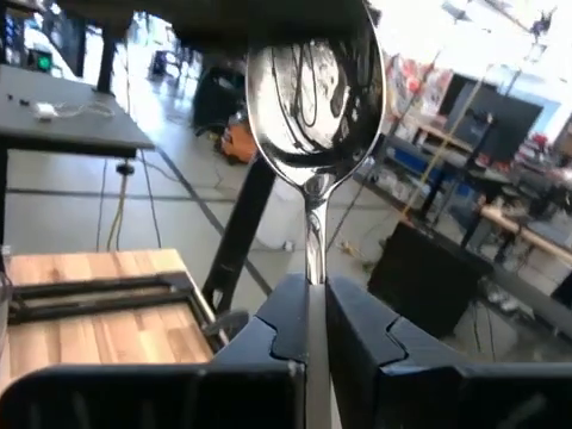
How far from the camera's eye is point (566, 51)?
3.508 m

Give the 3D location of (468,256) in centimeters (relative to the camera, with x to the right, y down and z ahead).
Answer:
(111.6, 25.9, 235.3)

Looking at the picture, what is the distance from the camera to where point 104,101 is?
1.297m

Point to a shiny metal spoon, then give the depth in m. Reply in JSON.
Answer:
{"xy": [314, 88], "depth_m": 0.125}

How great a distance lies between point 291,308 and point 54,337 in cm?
66.3

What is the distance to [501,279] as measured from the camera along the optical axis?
2.431m

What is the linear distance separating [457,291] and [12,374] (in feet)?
7.432

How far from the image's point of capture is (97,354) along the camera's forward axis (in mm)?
601

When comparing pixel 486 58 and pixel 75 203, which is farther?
pixel 486 58

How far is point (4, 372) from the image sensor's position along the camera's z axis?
526 millimetres

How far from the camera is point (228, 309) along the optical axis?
1895mm

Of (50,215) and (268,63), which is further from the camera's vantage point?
(50,215)

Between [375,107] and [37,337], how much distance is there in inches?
26.30

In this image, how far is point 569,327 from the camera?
227.2 cm

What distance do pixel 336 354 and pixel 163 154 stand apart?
407.2cm

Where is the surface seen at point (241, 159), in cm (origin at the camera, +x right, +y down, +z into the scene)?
(-52.0, -64.5, 451.9)

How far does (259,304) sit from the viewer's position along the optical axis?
7.461 feet

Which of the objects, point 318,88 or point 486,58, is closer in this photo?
point 318,88
